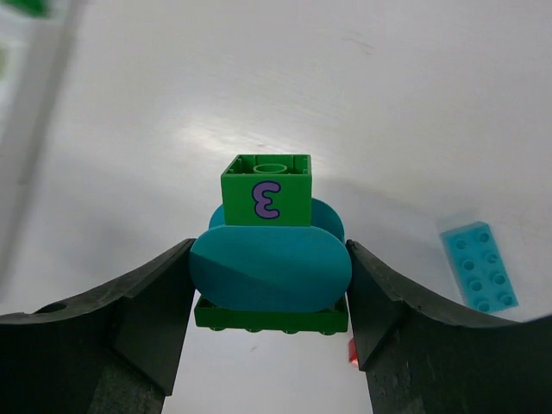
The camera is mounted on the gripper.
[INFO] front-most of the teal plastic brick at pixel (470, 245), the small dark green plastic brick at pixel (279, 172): The small dark green plastic brick
